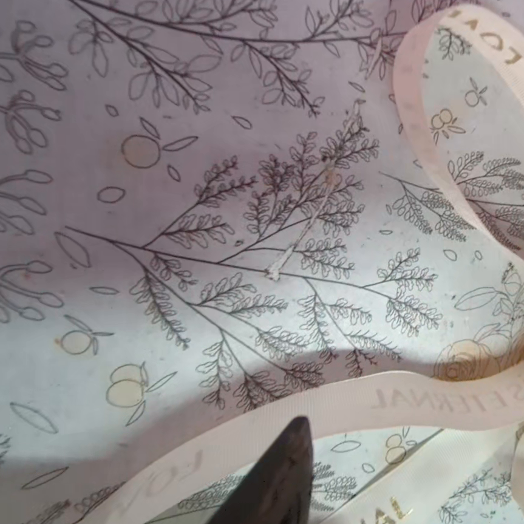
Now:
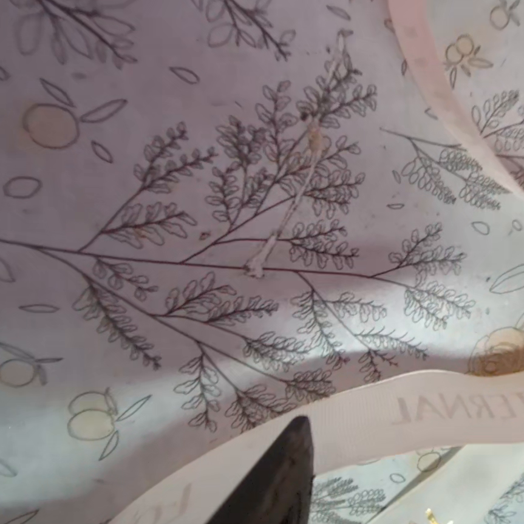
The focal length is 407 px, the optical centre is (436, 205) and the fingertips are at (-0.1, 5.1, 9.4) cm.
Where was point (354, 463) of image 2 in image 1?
[333, 450]
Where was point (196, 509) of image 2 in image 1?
[209, 467]
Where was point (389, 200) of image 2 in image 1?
[381, 227]
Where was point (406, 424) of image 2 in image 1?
[382, 410]
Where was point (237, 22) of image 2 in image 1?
[284, 88]
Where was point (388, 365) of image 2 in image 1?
[369, 363]
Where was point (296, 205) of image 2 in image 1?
[310, 225]
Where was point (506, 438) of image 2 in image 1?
[462, 428]
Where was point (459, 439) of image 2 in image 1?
[425, 427]
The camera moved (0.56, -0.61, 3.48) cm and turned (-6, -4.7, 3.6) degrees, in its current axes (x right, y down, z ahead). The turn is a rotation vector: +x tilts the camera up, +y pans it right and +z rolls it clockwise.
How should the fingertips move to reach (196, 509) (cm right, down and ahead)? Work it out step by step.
Same point in image 1: (209, 467)
Lens distortion: small
With the camera's turn undone = (209, 467) rotated by (6, 4.7, -3.6) degrees = (276, 413)
Disparity in y = 413 - 509 = -96 px
Pixels from centre = 413 - 205 = 208 px
Depth = (focal length * move down - pixels from centre * move ahead) / disparity = (407 * (-0.61) - 208 * 3.48) / (-96) = (-248.27 - 723.84) / (-96) = -972.11 / (-96) = 10.1 cm
Right of the camera ~ -6.0 cm
Down from the camera ~ 7.0 cm
From the fingertips = (right, down, depth) - fingertips = (-6.0, 7.0, 10.1) - (-0.1, 5.1, 9.4) = (-5.9, 1.9, 0.7) cm
Would closing now pinch that exact spot? no
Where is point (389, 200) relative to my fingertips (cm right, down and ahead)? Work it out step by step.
Same point in image 1: (381, 227)
Lens distortion: small
With the camera's turn undone = (381, 227) rotated by (6, 4.7, -3.6) degrees = (415, 187)
Disparity in x = 415 - 389 = 26 px
Pixels from centre = 415 - 436 = -21 px
Depth = (focal length * move right - pixels from centre * move ahead) / disparity = (407 * 0.56 - (-21) * 3.48) / 26 = (227.92 - (-73.08)) / 26 = 301 / 26 = 11.6 cm
Right of the camera = (x - centre x) * depth / focal length = (389 - 436) * 11.6 / 407 = -1.3 cm
Down from the camera = (y - centre y) * depth / focal length = (200 - 205) * 11.6 / 407 = -0.1 cm
From the fingertips = (right, down, depth) - fingertips = (-1.3, -0.1, 11.6) - (-0.1, 5.1, 9.4) = (-1.2, -5.2, 2.2) cm
Would closing now pinch that exact spot? no
